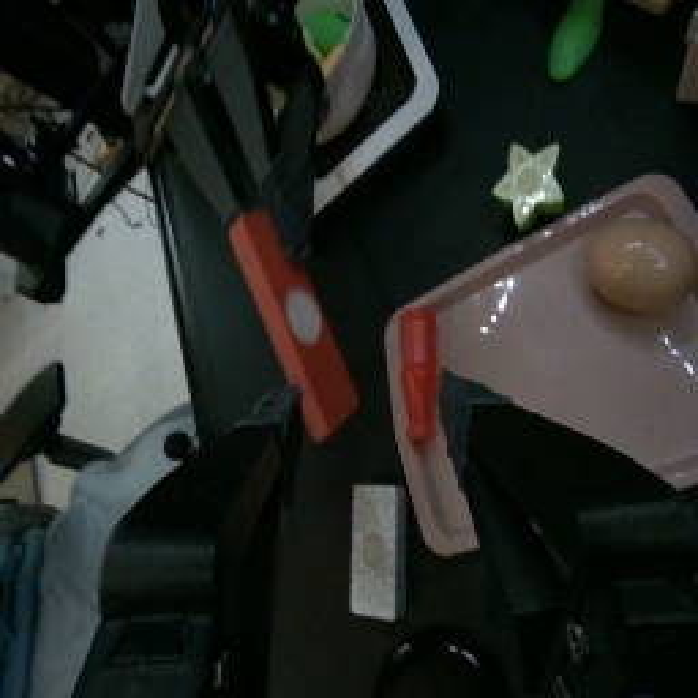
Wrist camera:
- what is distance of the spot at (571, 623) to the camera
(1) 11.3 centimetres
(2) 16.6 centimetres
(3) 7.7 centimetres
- (3) 7.7 centimetres
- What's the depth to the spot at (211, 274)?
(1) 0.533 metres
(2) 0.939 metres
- (1) 0.533 metres
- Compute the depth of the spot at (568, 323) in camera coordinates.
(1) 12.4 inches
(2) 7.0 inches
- (1) 12.4 inches
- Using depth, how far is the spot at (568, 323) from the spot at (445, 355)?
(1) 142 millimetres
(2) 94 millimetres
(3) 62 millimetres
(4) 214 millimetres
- (2) 94 millimetres
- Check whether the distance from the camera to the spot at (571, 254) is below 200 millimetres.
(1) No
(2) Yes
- (1) No
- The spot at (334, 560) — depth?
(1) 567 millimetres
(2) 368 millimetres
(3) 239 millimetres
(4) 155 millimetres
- (2) 368 millimetres
